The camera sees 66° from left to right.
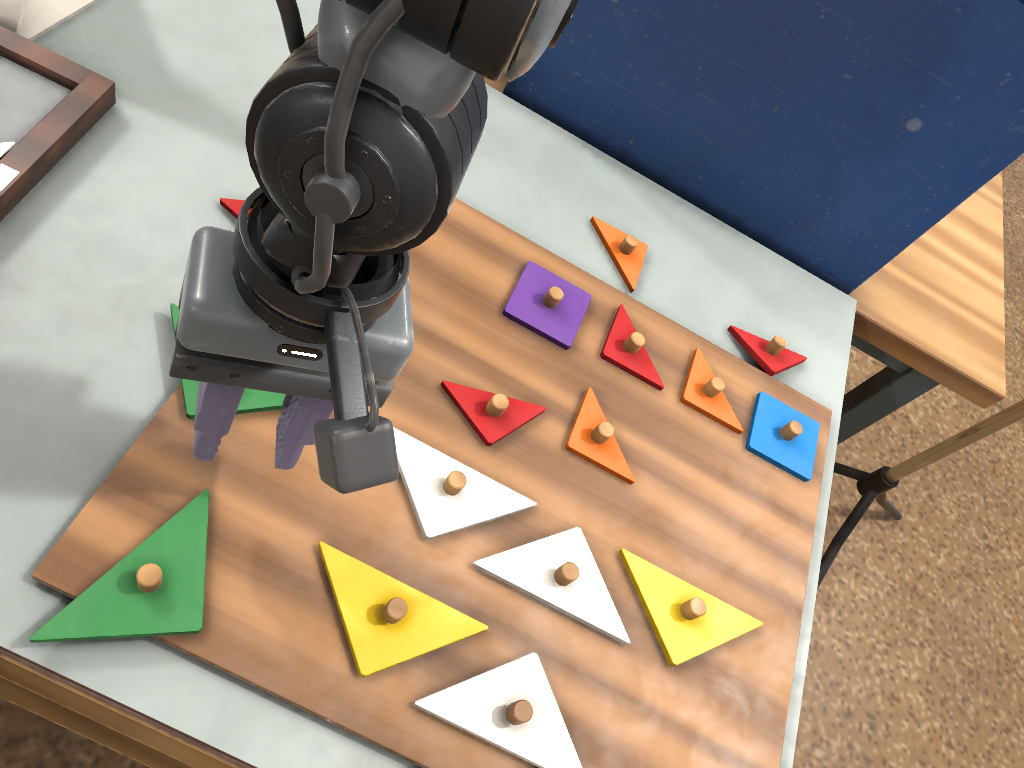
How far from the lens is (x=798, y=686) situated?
21.71 inches

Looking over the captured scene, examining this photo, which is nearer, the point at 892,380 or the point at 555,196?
the point at 555,196

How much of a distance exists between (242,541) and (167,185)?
270mm

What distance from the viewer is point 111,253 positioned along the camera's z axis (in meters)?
0.525

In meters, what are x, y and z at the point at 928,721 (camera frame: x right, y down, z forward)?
(0.831, 0.673, 1.583)

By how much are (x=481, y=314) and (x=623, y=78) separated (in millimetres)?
274

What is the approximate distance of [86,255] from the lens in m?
0.518

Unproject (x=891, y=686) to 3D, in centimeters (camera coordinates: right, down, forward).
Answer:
(76.1, 60.7, 159.2)

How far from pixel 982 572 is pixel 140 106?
1.945 metres

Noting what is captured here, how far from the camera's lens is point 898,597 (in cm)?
170.5

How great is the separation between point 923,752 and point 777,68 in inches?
56.94

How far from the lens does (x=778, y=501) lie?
2.010 feet

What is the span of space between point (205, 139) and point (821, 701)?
146.9 centimetres

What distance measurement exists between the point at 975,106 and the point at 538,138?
0.354m

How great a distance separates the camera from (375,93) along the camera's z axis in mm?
237

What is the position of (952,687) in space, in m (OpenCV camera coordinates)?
(0.912, 0.628, 1.643)

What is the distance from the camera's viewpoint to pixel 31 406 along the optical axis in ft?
1.517

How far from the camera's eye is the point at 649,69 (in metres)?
0.692

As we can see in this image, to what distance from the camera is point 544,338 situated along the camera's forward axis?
0.608m

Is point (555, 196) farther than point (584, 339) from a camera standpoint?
Yes

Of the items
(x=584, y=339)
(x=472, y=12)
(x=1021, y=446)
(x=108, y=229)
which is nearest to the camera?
(x=472, y=12)

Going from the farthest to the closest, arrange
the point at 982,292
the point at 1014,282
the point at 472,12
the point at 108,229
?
the point at 1014,282 → the point at 982,292 → the point at 108,229 → the point at 472,12

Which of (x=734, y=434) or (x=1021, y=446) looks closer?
(x=734, y=434)
